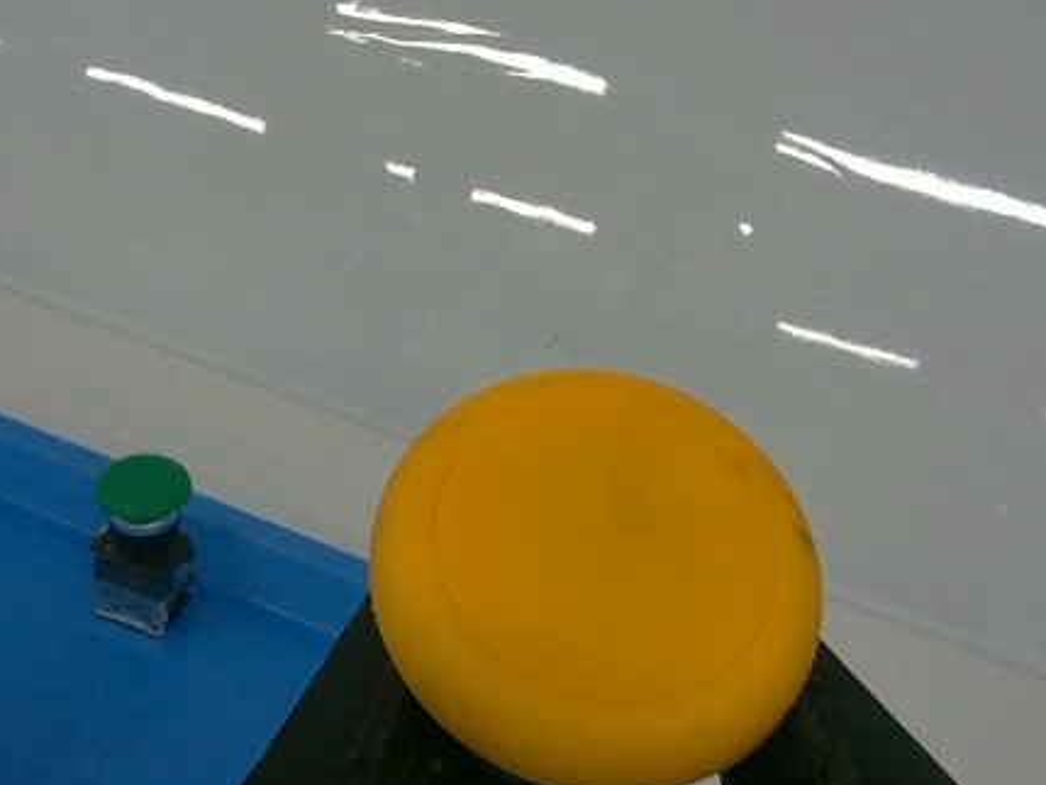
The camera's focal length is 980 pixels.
### If a cursor that belongs on the yellow button at <593, 561> sat on the green button at <145, 488> instead, which way would it be off, left or right?
Left.

### Suppose the green button at <145, 488> is centered in the frame; which way should the camera turn to center the yellow button at <593, 561> instead, left or right?
Right.

### Of the yellow button at <593, 561> and the green button at <145, 488>, is the yellow button at <593, 561> the one that isn't nearer the camera?
No.

